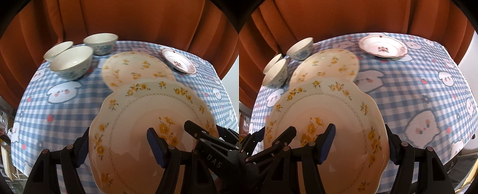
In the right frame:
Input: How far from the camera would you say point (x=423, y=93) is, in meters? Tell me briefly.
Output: About 0.202 meters.
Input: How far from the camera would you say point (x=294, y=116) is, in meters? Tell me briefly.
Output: About 0.139 meters.
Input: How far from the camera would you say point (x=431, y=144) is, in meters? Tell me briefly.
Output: About 0.143 meters.
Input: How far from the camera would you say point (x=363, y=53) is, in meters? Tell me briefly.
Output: About 0.289 meters.
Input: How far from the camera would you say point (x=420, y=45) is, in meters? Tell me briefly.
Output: About 0.326 meters.
